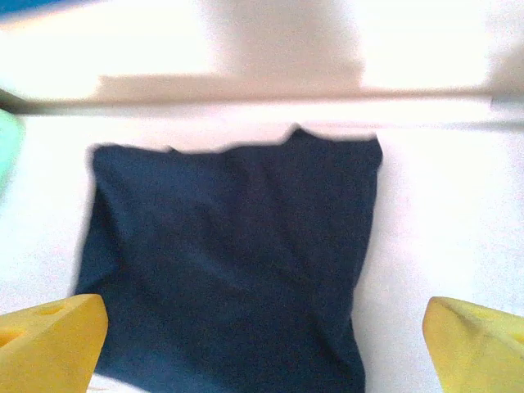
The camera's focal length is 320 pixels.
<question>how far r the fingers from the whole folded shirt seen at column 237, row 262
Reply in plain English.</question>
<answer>Straight-line range from the fingertips to the whole folded shirt: 15.7 centimeters.</answer>
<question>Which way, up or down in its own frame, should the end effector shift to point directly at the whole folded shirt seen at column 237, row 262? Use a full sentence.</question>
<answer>In gripper coordinates, pointing straight at the whole folded shirt seen at column 237, row 262 requires the gripper to move down.</answer>
